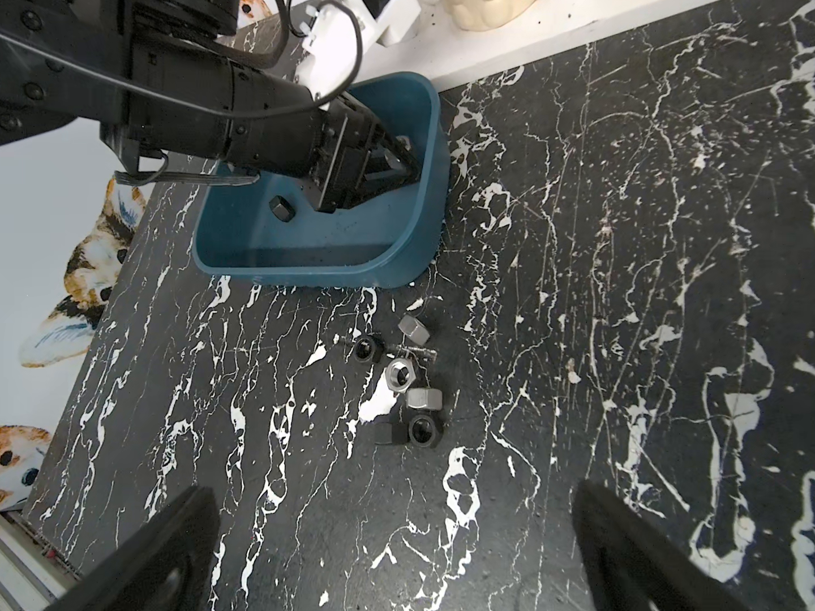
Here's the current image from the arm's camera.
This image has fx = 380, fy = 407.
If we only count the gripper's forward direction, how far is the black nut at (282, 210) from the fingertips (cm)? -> 32.0 cm.
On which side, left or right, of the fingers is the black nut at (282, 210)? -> Going by the photo, left.
